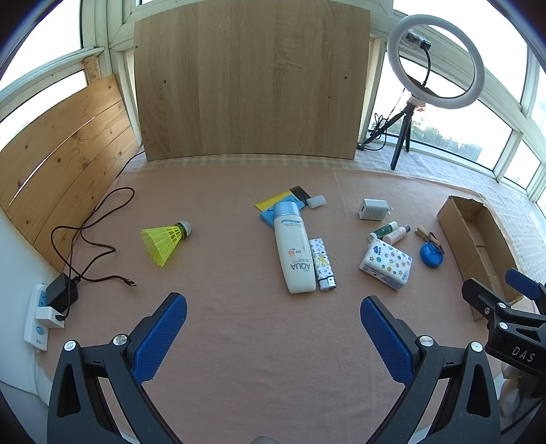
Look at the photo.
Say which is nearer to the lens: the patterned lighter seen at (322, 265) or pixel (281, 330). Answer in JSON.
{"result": "pixel (281, 330)"}
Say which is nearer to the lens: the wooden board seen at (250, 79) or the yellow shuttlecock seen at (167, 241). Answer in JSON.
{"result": "yellow shuttlecock"}
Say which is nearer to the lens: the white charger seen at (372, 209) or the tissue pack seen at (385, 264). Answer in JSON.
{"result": "tissue pack"}
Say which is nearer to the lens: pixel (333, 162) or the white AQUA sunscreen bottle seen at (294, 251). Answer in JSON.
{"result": "white AQUA sunscreen bottle seen at (294, 251)"}
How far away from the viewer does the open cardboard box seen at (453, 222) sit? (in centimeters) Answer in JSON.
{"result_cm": 31.0}
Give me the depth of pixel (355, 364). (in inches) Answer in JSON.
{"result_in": 8.2}
